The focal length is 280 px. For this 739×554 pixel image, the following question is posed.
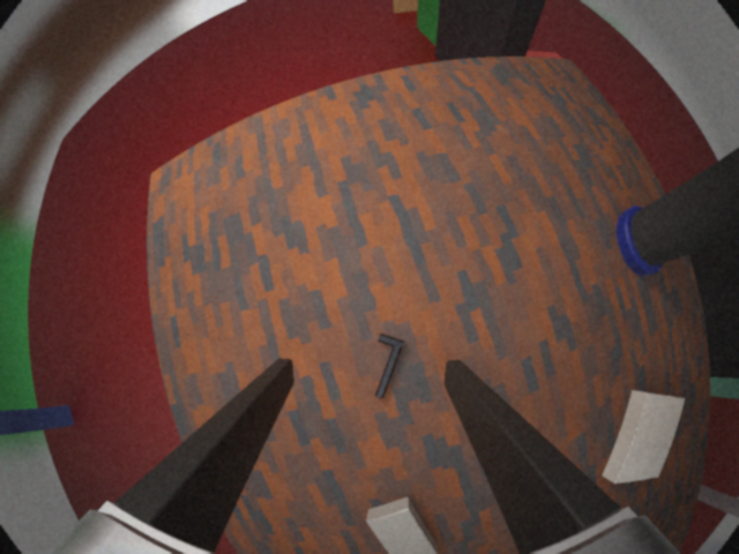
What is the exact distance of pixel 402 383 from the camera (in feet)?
0.780

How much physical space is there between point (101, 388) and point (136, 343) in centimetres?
68.7

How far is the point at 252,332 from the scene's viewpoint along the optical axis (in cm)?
26.0

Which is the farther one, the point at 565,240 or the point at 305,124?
the point at 305,124

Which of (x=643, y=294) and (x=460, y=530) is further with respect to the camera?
(x=643, y=294)

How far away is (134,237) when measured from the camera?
143.7cm

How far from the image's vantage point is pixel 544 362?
8.92 inches

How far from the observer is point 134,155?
1.630 m

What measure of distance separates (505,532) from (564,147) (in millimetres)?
475

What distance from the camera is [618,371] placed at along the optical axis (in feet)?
0.695

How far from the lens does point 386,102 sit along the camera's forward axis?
0.301 meters

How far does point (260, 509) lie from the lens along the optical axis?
0.219 metres

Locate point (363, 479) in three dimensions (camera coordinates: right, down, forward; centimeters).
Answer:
(-0.6, 19.9, 22.1)

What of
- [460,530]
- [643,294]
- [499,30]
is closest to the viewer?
[460,530]

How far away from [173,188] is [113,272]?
6.352 feet

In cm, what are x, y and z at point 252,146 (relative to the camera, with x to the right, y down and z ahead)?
(-15.1, -16.9, 30.7)

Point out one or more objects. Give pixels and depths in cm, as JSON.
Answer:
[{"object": "box", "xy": [633, 432], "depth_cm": 17.3}, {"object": "hex key", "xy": [389, 364], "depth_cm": 23.5}, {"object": "block", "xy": [401, 529], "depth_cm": 18.5}]

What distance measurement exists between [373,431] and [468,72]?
46.7 cm
